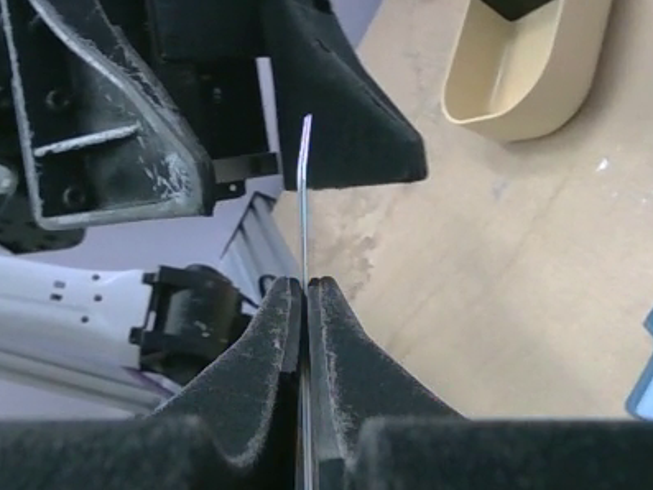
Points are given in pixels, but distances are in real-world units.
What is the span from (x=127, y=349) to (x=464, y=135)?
296mm

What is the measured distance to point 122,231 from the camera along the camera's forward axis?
829mm

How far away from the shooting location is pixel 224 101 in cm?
26.3

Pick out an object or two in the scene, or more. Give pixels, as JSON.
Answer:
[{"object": "tan tray", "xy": [540, 56]}]

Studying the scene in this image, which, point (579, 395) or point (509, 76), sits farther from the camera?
point (509, 76)

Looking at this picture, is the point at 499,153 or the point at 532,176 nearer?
the point at 532,176

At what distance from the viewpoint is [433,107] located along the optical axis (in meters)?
0.587

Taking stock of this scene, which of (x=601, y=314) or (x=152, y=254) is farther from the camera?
(x=152, y=254)

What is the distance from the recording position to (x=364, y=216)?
62.4 centimetres

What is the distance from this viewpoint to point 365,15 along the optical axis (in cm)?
78.4

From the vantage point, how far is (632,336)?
1.158 ft

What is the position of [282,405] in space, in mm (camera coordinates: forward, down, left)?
(82, 18, 5)

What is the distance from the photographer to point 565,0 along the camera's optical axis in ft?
1.342

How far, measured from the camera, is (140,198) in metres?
0.191

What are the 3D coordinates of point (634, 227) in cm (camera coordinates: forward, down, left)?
(37.3, -0.9, -16.0)

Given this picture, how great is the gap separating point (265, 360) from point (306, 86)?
15.2cm

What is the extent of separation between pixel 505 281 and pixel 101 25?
0.315m

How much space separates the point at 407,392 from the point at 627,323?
0.307 m
